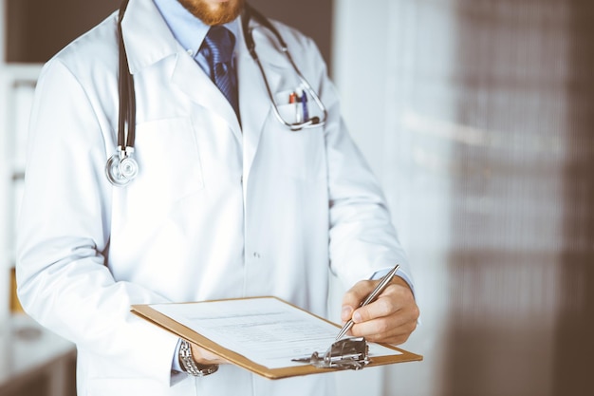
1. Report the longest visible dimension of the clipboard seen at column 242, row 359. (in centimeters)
It comes to about 32.5 cm.
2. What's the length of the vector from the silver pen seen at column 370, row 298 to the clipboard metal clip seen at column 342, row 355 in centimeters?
Estimated: 13.5 cm.
